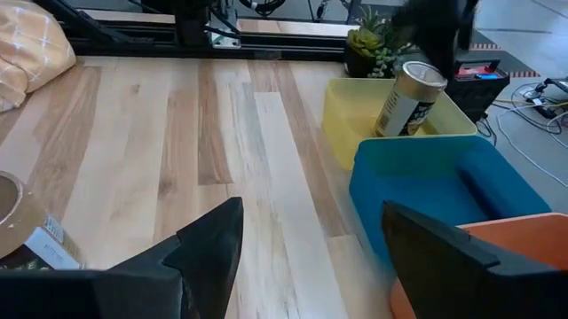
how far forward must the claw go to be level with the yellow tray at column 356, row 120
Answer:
Roughly 35.8 centimeters.
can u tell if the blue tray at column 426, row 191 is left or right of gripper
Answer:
Right.
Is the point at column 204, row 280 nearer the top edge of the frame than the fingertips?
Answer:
No.
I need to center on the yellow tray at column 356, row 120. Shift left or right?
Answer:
Right.
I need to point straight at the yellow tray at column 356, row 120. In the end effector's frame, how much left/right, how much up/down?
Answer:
10.0 centimeters to the right, 4.4 centimeters down.
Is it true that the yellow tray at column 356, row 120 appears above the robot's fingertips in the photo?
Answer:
Yes.
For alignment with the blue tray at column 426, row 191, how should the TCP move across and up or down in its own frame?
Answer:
17.7 centimeters to the right, 11.9 centimeters down.
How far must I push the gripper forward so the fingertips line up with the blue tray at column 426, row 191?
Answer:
Roughly 25.1 centimeters.
